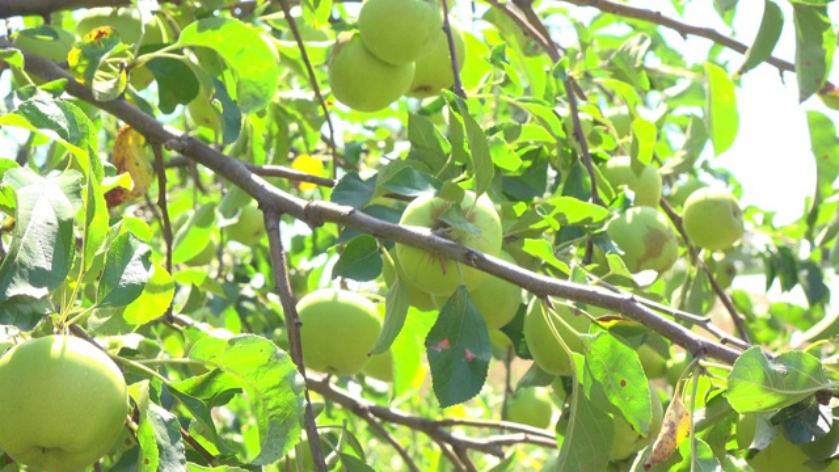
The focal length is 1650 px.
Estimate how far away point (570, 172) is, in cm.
128.6
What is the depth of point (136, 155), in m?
1.33
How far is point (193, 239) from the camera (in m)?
1.43
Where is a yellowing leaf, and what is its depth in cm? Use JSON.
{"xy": [130, 165], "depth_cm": 132.4}
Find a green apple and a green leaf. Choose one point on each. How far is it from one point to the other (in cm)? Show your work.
Green apple: at (469, 237), depth ~ 105.4 cm
Green leaf: at (257, 386), depth ~ 99.2 cm
Difference in the image plane ~ 15.7 cm
Depth difference = 105.4 - 99.2 = 6.2 cm
Distance = sqrt(difference in the image plane**2 + depth difference**2) = sqrt(15.7**2 + 6.2**2) = 16.9 cm
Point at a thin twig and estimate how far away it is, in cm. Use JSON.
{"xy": [164, 213], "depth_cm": 129.3}
